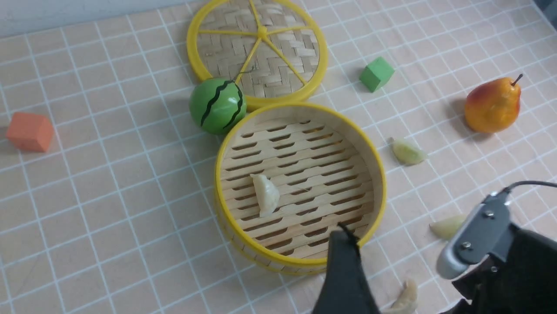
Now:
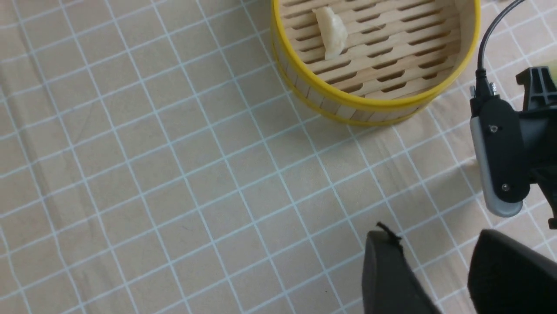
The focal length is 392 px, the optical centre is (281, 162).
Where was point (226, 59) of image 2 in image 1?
[171, 213]
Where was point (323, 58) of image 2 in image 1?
[258, 216]
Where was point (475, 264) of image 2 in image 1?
on the gripper
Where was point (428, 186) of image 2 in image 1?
out of view
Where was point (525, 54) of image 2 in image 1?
[428, 210]
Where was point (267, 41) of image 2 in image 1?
[210, 195]
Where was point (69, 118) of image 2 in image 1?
[13, 271]
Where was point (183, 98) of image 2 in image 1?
[127, 250]
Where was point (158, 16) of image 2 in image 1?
[111, 173]
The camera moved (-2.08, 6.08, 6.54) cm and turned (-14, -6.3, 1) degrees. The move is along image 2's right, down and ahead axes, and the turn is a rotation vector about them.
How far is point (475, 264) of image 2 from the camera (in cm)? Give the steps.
Match in image 1: it moves with the camera, so can't triangulate
Depth ≈ 11.2 cm
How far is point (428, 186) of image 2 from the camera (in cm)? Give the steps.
Match in image 1: out of view, so can't triangulate
Depth ≈ 45.3 cm
